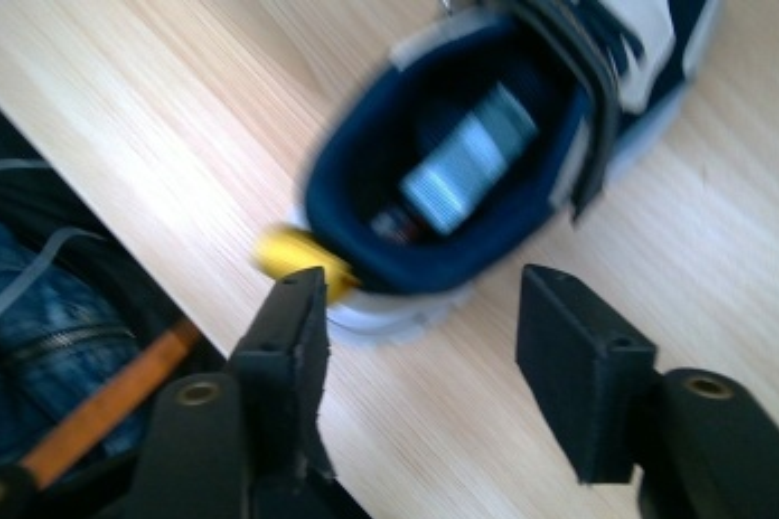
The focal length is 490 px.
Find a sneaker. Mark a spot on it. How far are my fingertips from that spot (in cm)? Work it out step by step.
Where the fingertips would meet: pixel (422, 296), depth ≈ 11.2 cm
Sneaker: pixel (522, 99), depth ≈ 17.5 cm
Forward = object depth - fingertip depth = 17.5 - 11.2 = 6.3 cm
Right of the fingertips ≈ 4.1 cm
Down from the fingertips ≈ -6.7 cm
Total distance = sqrt(forward^2 + right^2 + down^2) = sqrt(6.3^2 + 4.1^2 + (-6.7)^2) = 10.1 cm
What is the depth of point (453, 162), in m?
0.17
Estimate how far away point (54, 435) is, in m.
0.24
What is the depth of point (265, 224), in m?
0.23
